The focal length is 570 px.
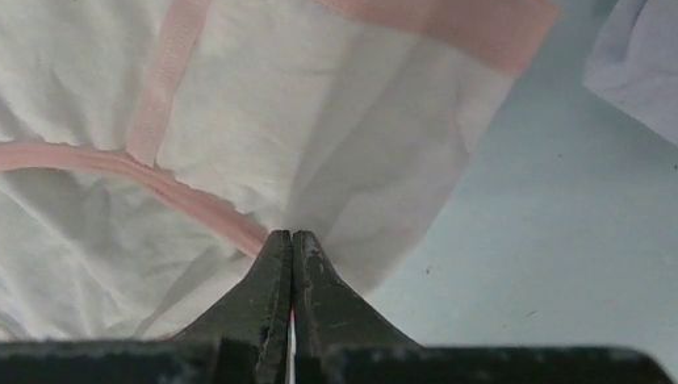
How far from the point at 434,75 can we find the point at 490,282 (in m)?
0.062

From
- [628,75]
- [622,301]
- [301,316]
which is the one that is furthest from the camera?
[622,301]

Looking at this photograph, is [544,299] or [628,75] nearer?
[628,75]

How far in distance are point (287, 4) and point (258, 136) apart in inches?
1.31

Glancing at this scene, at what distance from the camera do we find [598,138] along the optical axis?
0.135 m

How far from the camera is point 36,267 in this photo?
180mm

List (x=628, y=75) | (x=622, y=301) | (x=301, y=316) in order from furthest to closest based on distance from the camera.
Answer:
(x=622, y=301) > (x=628, y=75) > (x=301, y=316)

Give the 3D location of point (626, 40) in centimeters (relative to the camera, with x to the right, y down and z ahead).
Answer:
(5.5, -2.9, 11.2)

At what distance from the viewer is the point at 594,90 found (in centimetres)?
11.7

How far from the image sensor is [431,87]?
132mm

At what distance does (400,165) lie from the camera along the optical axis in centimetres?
14.0

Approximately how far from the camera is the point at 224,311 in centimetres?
9.0

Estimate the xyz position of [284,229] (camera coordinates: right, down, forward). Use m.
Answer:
(-0.014, 0.010, 0.144)

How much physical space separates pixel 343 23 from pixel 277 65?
0.061 ft

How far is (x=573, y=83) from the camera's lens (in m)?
0.129

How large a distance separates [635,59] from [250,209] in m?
0.096

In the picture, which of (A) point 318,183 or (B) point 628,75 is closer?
(B) point 628,75

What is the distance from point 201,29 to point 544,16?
77 millimetres

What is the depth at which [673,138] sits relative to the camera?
11.6 cm

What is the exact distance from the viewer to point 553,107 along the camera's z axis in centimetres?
13.3

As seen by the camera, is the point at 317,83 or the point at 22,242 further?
the point at 22,242

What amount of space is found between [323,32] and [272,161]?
3.6 centimetres

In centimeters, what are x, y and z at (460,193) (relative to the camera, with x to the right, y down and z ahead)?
(3.1, 0.0, 14.7)
